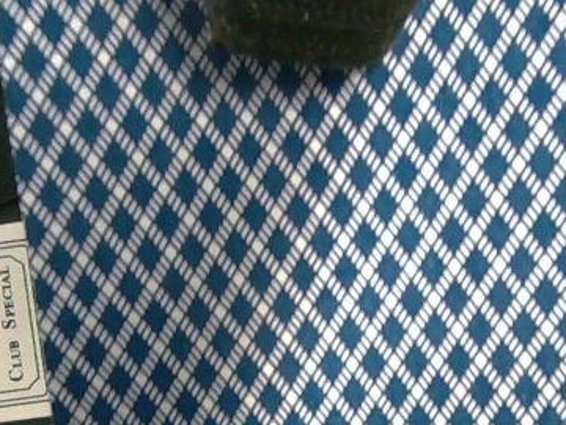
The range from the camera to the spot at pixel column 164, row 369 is 6.2 centimeters.
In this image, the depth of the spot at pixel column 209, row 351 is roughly 6.2 centimeters.
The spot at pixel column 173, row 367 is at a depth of 6.2 centimeters.
